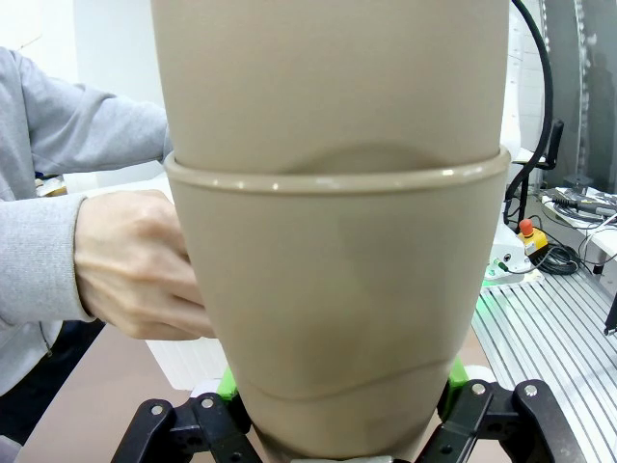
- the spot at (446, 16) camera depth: 4.6cm
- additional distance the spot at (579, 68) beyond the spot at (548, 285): 155.0cm
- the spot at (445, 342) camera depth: 7.9cm
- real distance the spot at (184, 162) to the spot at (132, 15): 261.5cm
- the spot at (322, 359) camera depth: 7.2cm
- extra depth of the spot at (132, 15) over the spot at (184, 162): 176.9cm
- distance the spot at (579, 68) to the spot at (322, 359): 373.3cm
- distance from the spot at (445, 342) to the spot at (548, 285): 87.0cm
